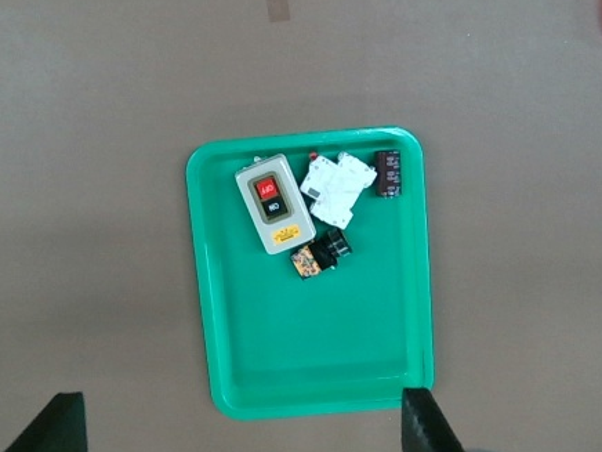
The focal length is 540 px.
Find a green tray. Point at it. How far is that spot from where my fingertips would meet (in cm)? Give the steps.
Where the fingertips would meet: pixel (246, 400), depth ≈ 16.4 cm
Green tray: pixel (311, 393), depth ≈ 64.6 cm
Ahead = object depth - fingertip depth = 64.6 - 16.4 = 48.2 cm
Right of the fingertips ≈ 4.8 cm
Down from the fingertips ≈ 17.4 cm
Straight-line distance = √(ahead² + right² + down²) = √(48.2² + 4.8² + 17.4²) = 51.5 cm
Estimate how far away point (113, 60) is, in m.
0.60
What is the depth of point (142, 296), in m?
0.64
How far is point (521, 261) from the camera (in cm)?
63.4
